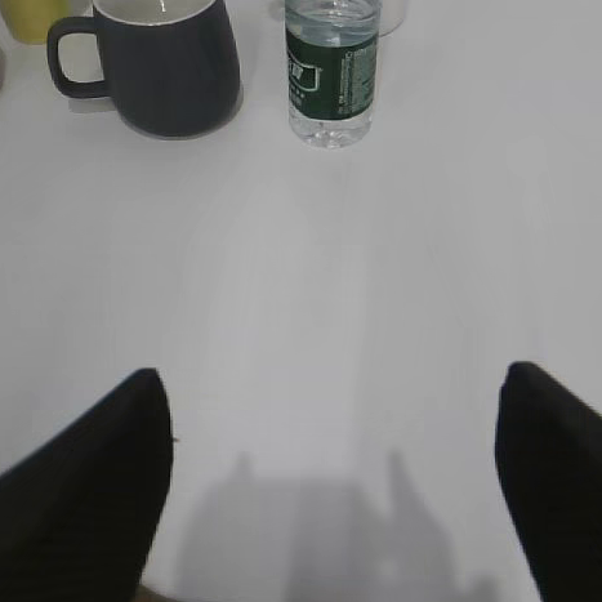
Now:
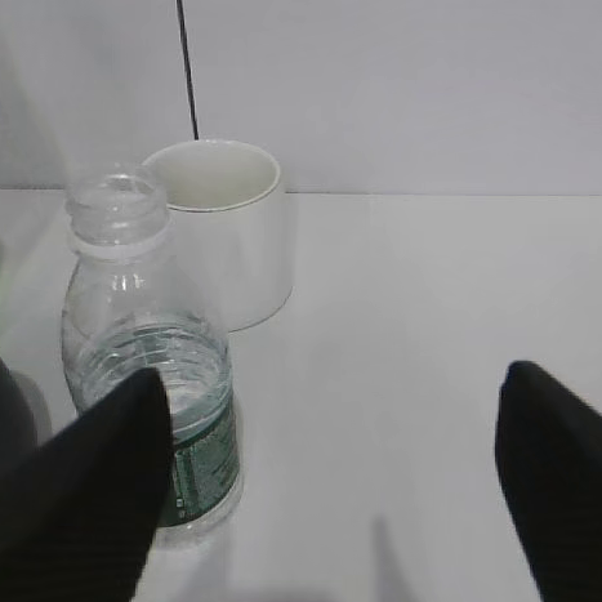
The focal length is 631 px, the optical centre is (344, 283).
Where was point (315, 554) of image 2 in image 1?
[418, 158]
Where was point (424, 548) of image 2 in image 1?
[490, 161]
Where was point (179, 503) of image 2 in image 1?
[341, 100]
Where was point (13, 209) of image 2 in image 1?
out of view
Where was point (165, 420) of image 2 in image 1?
on the gripper
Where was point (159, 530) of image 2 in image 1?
[324, 124]
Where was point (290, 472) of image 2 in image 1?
[402, 119]
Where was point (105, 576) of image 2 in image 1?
on the gripper
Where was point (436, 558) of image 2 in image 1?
[497, 166]
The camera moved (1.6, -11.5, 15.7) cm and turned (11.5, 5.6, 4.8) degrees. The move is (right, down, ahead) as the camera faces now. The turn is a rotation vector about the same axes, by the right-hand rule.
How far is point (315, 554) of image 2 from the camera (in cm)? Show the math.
Match in image 1: (418, 158)
Lens distortion: small
Without the rotation = (418, 158) rotated by (-11.5, -5.6, -4.8) degrees = (350, 284)
Parallax in y = 284 - 554 = -270 px
Pixels from centre = 284 - 283 = 1 px
Depth = (focal length * move down - pixels from centre * move ahead) / parallax = (631 * (-11.5) - 1 * 15.7) / (-270) = (-7256.5 - 15.7) / (-270) = -7272.2 / (-270) = 26.9 cm
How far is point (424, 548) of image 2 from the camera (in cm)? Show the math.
Match in image 1: (490, 161)
Lens distortion: small
Without the rotation = (490, 161) rotated by (-11.5, -5.6, -4.8) degrees = (419, 281)
Parallax in y = 281 - 548 = -267 px
Pixels from centre = 281 - 283 = -2 px
Depth = (focal length * move down - pixels from centre * move ahead) / parallax = (631 * (-11.5) - (-2) * 15.7) / (-267) = (-7256.5 - (-31.4)) / (-267) = -7225.1 / (-267) = 27.1 cm
